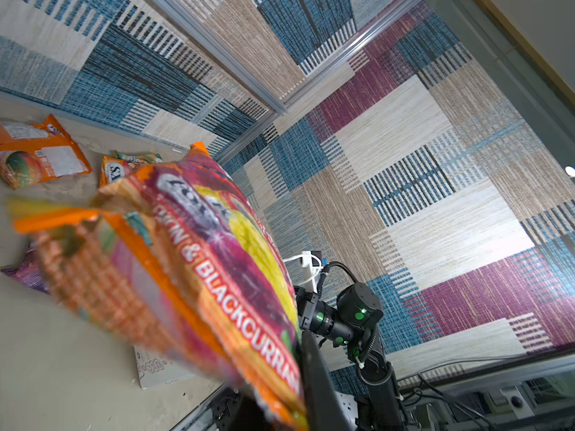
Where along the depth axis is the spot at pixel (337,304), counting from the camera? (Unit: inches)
19.2 in.
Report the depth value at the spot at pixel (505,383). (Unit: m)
0.639 m.
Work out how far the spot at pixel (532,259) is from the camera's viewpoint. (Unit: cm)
62.2 cm.
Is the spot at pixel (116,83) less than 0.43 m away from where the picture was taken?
No.
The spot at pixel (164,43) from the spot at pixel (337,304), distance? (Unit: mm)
708 mm.
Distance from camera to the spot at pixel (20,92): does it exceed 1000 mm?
No.
